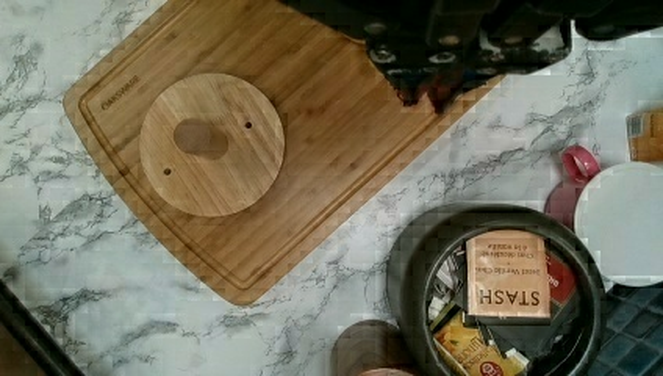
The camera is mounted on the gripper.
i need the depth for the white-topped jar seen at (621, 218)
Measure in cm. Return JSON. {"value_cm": 43.2}
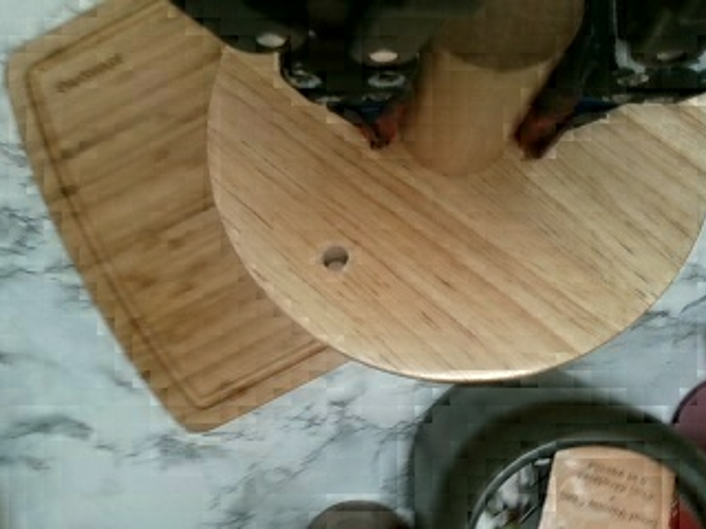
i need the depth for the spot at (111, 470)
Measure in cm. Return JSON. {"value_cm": 48.0}
